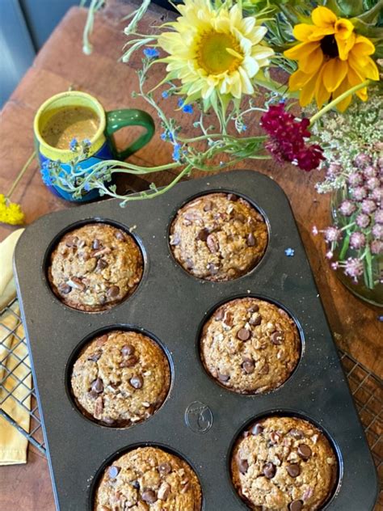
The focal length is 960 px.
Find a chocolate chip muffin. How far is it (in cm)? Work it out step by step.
Pixel: (149, 483)
Opposite edges: (99, 483), (199, 483)
Size in the image = 199 - 99 = 100 px
Physical size ~ 7.3 cm
Distance = focal length * physical size / size in the image = 960 * 7.3 / 100 = 70.1 cm
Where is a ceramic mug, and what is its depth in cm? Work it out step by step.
Pixel: (96, 141)
Opposite edges: (35, 144), (153, 124)
Size in the image = sqrt((153 - 35)**2 + (144 - 124)**2) = 120 px
Physical size ~ 9.8 cm
Distance = focal length * physical size / size in the image = 960 * 9.8 / 120 = 78.4 cm
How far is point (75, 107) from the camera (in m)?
0.81
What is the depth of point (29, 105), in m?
0.88
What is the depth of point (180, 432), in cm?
71.7
